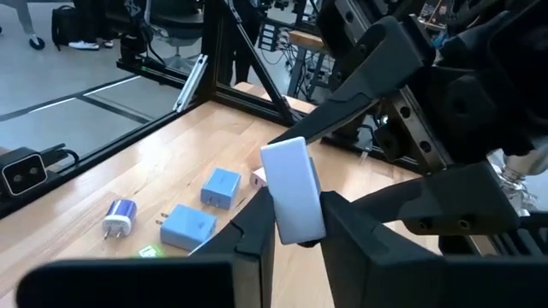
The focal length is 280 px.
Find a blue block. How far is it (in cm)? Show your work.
Pixel: (219, 189)
Opposite edges: (215, 205), (225, 170)
Size in the image = √((225 − 215)² + (205 − 170)²) = 36 px
True size ≈ 5.7 cm
Depth = focal length × true size ÷ size in the image = 280 × 5.7 ÷ 36 = 44.3 cm
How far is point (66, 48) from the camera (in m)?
3.075
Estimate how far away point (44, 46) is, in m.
2.989
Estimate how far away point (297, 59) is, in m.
1.875
